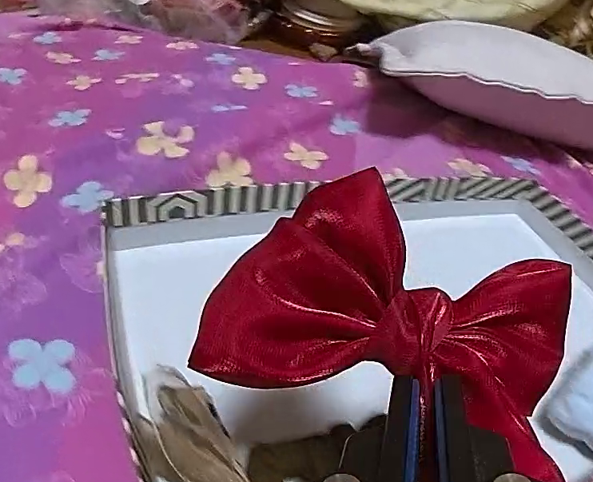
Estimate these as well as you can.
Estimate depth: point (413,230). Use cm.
Roughly 34.1cm from the viewpoint.

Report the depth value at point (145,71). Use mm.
Depth: 514mm.

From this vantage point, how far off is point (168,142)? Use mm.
Estimated at 383mm.

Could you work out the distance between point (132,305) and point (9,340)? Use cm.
Best guess: 7.3cm.

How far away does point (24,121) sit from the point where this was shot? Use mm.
Looks like 393mm.

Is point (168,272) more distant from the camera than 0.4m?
No.

